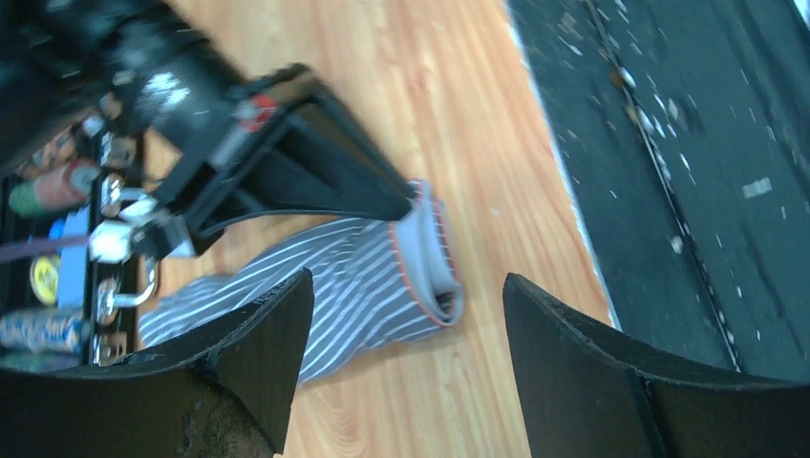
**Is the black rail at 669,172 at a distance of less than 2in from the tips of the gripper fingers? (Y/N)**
N

